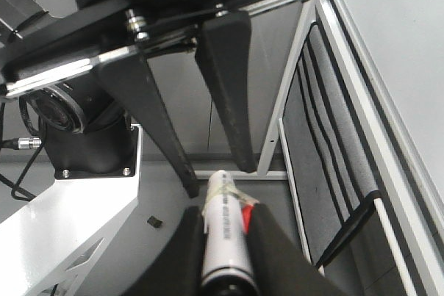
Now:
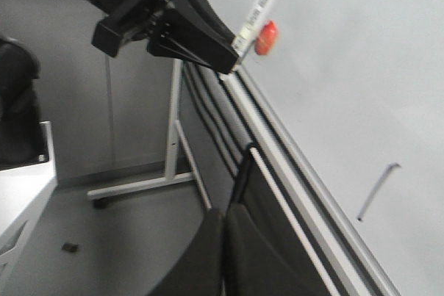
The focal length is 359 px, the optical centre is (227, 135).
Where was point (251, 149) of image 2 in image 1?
[376, 200]
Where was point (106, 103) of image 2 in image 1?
hidden
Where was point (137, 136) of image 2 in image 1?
hidden
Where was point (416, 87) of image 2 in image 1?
out of view
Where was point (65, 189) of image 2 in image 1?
[159, 163]
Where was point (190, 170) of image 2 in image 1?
[285, 169]
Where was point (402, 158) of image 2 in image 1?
out of view
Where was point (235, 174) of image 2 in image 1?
[344, 217]
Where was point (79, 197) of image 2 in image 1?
[170, 173]
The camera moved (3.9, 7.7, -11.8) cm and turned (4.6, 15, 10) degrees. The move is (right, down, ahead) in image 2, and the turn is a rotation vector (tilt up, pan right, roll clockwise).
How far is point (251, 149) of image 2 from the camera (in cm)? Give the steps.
Same point in image 1: (376, 200)
Lens distortion: small
With the camera's turn undone = (376, 200) rotated by (-4.6, -15, -10) degrees = (287, 207)
Shift in y = 207 - 149 = 58 px
Pixels from centre = 207 - 135 = 72 px
Depth = (focal length × move down - pixels from centre × move ahead) / shift = (359 × 7.7 - 72 × (-11.8)) / 58 = (2764.3 - (-849.6)) / 58 = 3613.9 / 58 = 62.3 cm
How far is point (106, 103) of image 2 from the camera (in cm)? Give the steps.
Same point in image 1: hidden, so can't triangulate
Depth ≈ 108.1 cm
